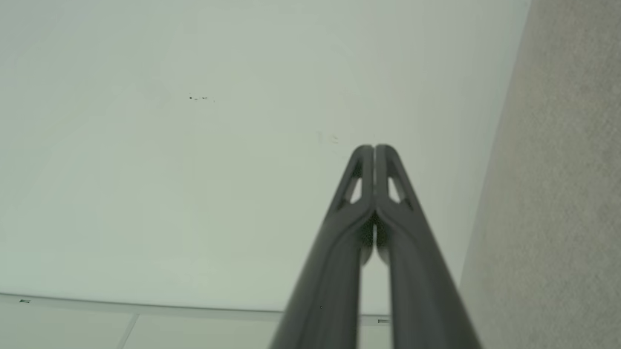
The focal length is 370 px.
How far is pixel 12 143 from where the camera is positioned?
0.69m

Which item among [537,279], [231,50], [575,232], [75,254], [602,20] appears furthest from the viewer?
[75,254]

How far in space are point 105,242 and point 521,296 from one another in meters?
0.75

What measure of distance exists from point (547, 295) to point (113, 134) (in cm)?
64.5

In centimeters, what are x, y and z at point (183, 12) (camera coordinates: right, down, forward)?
(-17.3, -22.2, 50.6)

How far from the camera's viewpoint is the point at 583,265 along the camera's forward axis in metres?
0.20

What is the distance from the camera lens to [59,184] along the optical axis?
717 mm

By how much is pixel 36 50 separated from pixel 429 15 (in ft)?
1.90

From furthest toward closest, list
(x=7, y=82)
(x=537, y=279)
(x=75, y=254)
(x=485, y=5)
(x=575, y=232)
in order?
(x=75, y=254), (x=7, y=82), (x=485, y=5), (x=537, y=279), (x=575, y=232)

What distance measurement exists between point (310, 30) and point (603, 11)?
37.9 cm

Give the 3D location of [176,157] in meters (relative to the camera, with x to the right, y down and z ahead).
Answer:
(-0.218, -0.031, 0.642)

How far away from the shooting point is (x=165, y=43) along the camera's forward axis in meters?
0.53

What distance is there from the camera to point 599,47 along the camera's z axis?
17.3 centimetres

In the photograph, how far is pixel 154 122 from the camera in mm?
611

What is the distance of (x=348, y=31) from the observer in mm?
483

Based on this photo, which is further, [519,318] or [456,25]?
[456,25]

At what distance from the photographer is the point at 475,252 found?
1.504 feet

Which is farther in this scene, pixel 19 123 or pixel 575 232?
pixel 19 123

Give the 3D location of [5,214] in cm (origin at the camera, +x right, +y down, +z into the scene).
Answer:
(-58.6, 7.5, 79.1)

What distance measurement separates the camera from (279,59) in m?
0.52

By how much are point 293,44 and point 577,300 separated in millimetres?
439

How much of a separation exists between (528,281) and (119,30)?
592 mm

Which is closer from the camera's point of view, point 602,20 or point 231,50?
point 602,20
